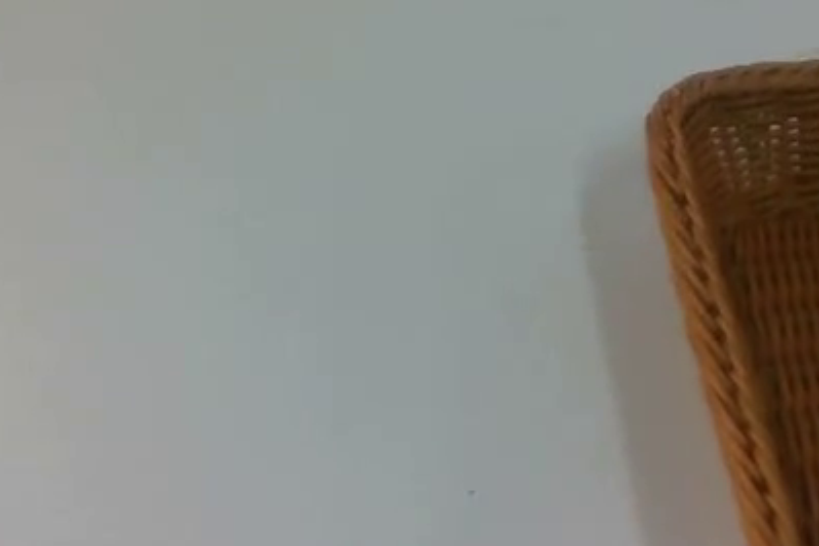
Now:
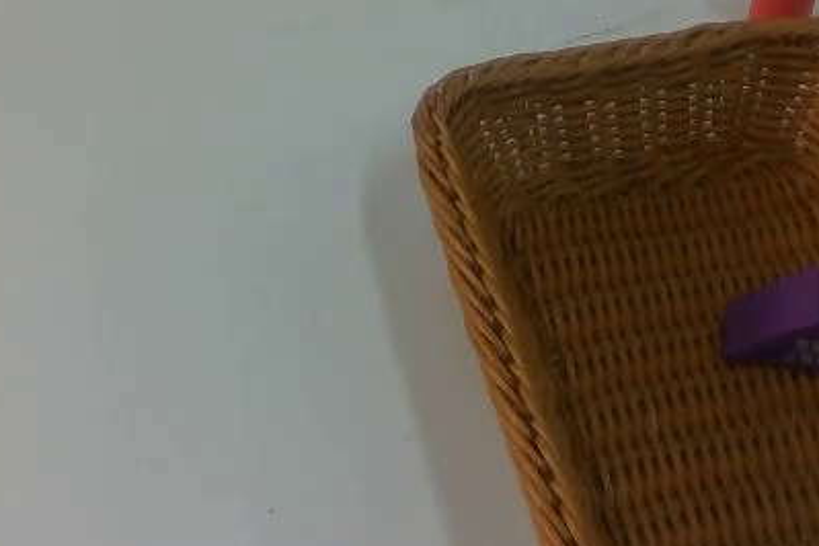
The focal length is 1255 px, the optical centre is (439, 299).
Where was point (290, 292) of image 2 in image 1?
[506, 281]
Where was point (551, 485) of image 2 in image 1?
[765, 497]
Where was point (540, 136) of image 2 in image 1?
[771, 148]
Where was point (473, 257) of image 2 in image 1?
[699, 263]
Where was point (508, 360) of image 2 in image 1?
[728, 368]
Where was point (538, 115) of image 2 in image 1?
[772, 127]
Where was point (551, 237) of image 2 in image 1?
[772, 249]
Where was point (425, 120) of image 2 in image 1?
[660, 122]
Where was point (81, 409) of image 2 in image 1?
[302, 374]
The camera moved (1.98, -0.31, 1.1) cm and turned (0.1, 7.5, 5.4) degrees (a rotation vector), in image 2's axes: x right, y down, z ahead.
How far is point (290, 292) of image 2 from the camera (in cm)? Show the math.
In image 1: (506, 281)
Lens distortion: small
With the camera's turn undone = (506, 281) rotated by (-0.1, -7.5, -5.4) degrees = (340, 285)
Parallax in x = 340 - 290 = 50 px
Pixels from centre = 340 - 439 = -99 px
Depth = (focal length * move right - pixels from centre * move ahead) / parallax = (1255 * 1.98 - (-99) * 1.1) / 50 = (2484.9 - (-108.9)) / 50 = 2593.8 / 50 = 51.9 cm
